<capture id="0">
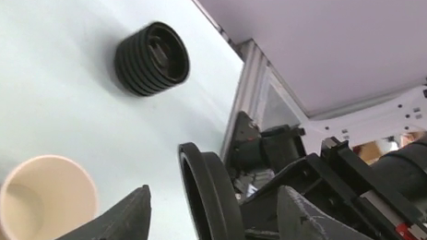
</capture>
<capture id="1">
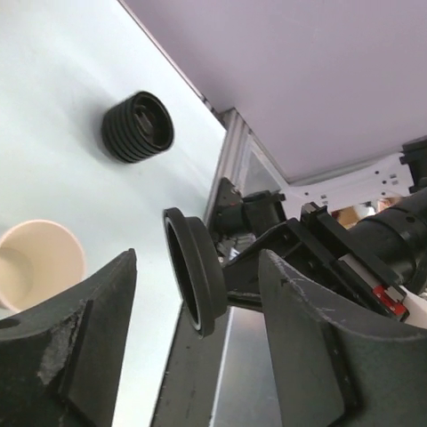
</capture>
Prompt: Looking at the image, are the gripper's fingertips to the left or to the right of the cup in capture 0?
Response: right

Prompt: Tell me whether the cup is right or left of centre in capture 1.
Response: left

